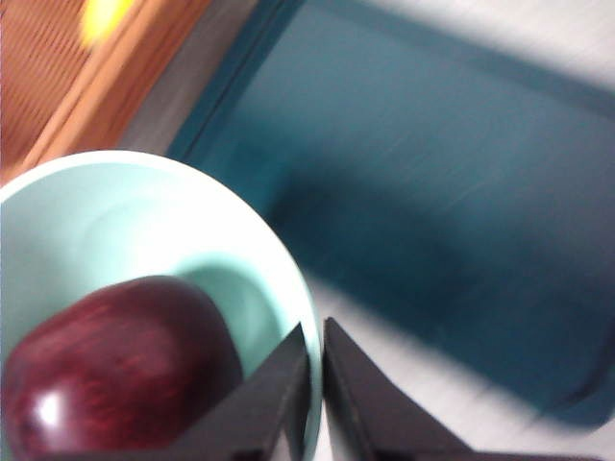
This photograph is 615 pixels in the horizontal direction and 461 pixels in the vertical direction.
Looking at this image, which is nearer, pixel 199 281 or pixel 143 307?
pixel 143 307

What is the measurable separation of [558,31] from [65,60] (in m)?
0.299

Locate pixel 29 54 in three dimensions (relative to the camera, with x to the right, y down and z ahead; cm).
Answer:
(-19.2, -11.8, 29.0)

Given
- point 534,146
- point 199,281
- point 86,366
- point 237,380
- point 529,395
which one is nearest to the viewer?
point 86,366

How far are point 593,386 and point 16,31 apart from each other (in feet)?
1.309

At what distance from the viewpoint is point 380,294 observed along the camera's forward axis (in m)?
0.223

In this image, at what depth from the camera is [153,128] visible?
0.274 m

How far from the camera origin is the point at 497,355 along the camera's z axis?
20.6cm

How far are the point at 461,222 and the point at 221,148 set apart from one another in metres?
0.143

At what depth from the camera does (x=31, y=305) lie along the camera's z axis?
137 mm

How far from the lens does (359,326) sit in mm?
225

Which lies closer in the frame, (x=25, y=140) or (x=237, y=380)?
(x=237, y=380)

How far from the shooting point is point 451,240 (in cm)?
22.1

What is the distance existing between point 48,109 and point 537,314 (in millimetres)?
311

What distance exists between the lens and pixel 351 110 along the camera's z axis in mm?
247

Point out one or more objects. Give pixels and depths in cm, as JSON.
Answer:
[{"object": "plum", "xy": [120, 365], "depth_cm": 10.0}]

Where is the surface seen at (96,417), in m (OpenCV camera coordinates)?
(-0.048, 0.041, 0.095)

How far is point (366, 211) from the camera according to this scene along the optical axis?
0.765 feet
